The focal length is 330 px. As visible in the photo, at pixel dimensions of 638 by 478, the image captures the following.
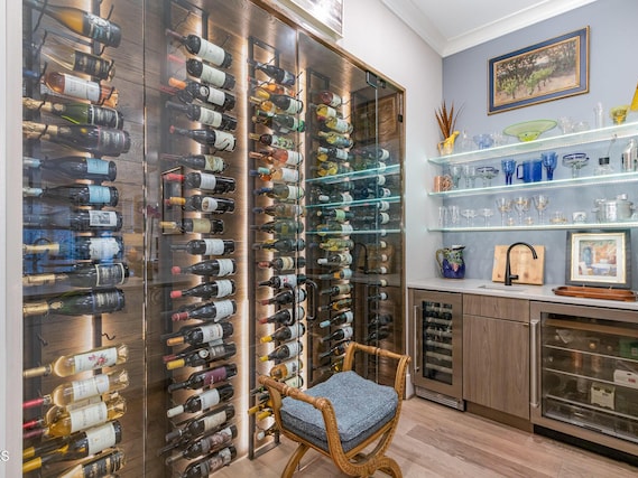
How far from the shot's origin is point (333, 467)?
1840 mm

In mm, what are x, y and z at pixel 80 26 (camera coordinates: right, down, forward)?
(-802, -718, 1156)

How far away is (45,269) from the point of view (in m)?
1.10

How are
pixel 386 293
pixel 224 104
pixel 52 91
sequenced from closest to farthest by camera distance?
pixel 52 91 → pixel 224 104 → pixel 386 293

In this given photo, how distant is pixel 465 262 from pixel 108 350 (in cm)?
273

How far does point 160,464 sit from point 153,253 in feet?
2.88

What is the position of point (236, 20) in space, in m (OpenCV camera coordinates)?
(-0.40, -1.06, 1.63)

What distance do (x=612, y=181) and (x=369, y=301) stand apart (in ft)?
6.23

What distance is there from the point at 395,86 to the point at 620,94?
156 cm

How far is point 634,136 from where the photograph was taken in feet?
7.19

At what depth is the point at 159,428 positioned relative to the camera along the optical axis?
1.42 meters

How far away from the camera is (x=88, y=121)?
3.84 ft

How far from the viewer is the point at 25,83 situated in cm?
106

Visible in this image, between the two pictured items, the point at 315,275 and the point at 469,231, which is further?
the point at 469,231

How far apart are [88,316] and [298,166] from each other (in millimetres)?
1210

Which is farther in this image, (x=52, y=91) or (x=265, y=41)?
(x=265, y=41)

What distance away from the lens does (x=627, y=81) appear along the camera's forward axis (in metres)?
2.24

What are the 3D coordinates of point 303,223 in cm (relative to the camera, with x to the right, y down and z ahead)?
(-9, -9, 197)

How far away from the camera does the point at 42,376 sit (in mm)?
1098

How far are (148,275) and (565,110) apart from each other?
3.04m

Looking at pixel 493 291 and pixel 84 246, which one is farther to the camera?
pixel 493 291

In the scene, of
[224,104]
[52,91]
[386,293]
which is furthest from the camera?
[386,293]

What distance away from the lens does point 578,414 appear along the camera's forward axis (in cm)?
200
